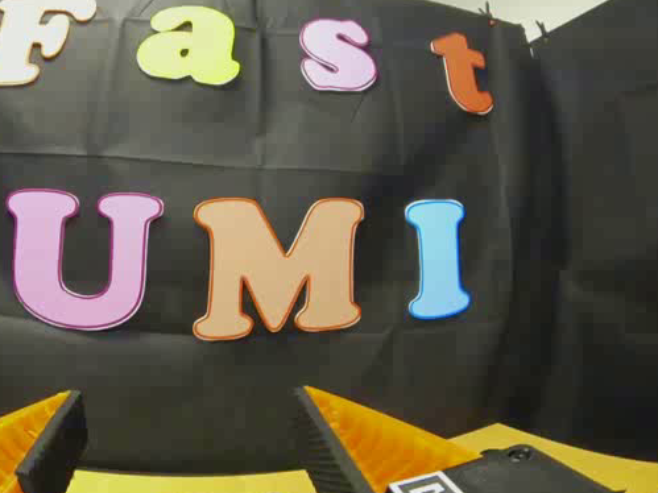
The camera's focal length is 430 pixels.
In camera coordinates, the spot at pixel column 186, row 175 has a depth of 72.6 cm.
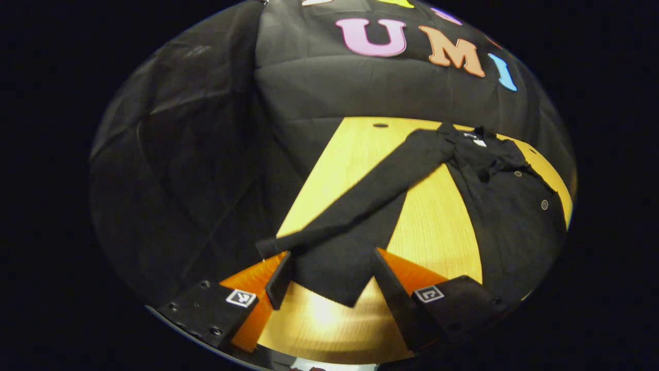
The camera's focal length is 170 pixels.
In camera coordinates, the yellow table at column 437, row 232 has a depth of 15.0 cm.
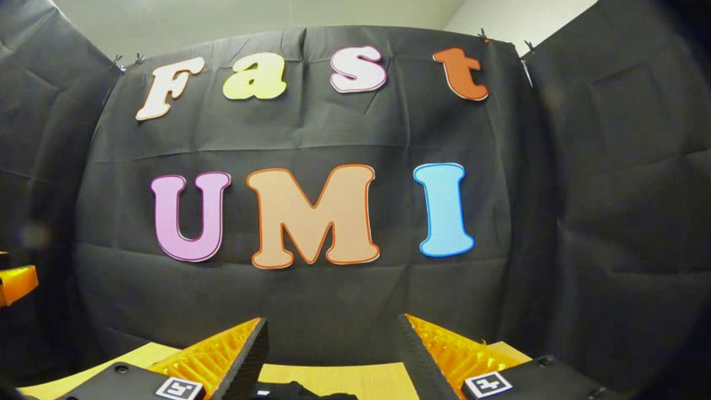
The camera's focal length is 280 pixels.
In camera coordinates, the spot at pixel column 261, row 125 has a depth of 79.3 cm.
